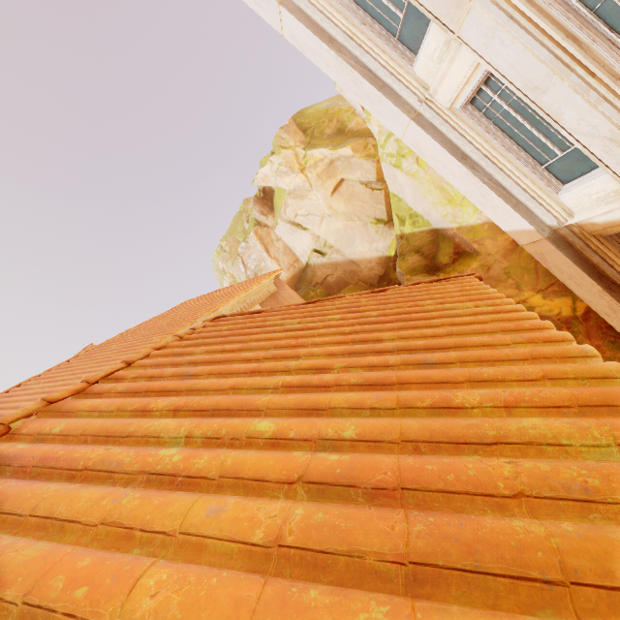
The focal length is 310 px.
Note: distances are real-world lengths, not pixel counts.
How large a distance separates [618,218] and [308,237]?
49.1ft

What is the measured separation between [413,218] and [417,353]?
36.2 ft

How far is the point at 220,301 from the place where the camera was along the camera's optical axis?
11.2 metres

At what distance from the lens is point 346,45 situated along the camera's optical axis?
21.8 feet

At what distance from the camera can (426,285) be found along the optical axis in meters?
4.47

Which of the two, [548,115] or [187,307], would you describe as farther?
[187,307]

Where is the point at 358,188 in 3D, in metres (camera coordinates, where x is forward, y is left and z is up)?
(15.44, -2.44, 6.05)

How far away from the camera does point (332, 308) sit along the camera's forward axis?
4.07 m

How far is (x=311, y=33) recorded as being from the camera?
681 centimetres

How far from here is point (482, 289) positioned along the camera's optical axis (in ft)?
12.4

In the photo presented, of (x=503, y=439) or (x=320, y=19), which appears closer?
(x=503, y=439)

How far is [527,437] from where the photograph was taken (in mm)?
1235

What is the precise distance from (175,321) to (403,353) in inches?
379

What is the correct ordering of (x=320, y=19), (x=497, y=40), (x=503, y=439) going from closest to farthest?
(x=503, y=439)
(x=497, y=40)
(x=320, y=19)

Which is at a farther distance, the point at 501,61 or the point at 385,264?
the point at 385,264

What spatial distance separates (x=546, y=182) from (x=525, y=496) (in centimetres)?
727

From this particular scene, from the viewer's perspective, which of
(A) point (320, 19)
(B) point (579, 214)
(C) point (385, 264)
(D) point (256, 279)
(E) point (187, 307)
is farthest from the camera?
(C) point (385, 264)

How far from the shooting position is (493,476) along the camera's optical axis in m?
1.07

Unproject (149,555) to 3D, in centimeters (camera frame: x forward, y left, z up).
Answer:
(105, 54, -83)

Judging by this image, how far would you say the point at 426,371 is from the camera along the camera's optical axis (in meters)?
1.89

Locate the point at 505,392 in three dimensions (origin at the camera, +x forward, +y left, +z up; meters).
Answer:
(1.53, -0.97, -0.41)

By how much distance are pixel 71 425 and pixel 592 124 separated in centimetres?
702

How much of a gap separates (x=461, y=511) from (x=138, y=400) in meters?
2.07
